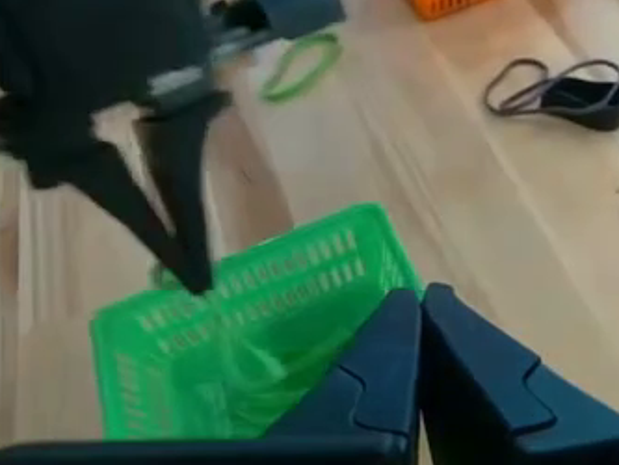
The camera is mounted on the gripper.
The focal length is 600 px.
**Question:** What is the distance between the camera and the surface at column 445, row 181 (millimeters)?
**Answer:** 369 millimeters from the camera.

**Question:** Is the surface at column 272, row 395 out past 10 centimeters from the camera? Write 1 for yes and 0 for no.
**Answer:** 1

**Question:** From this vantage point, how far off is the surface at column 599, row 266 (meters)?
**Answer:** Looks like 0.317 meters.

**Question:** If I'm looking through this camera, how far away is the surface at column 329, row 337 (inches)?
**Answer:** 12.8 inches, roughly.

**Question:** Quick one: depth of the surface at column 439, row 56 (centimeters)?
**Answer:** 42.7 centimeters, roughly.

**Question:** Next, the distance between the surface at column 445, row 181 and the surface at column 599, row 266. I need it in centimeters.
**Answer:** About 10.4 centimeters apart.

